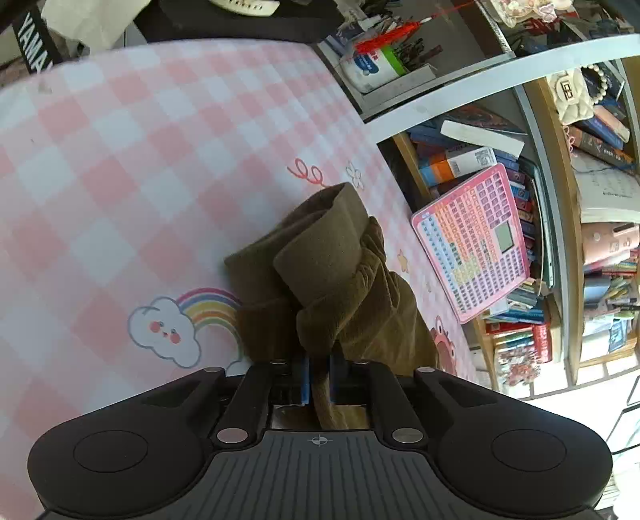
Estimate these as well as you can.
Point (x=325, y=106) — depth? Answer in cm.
Estimated at 34.9 cm.
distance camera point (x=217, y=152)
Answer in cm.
Roughly 18.4 cm from the viewpoint.
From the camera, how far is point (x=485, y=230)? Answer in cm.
Estimated at 50.8 cm.
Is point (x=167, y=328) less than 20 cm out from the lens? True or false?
True
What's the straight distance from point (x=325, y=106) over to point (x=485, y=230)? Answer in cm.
It comes to 37.3 cm.
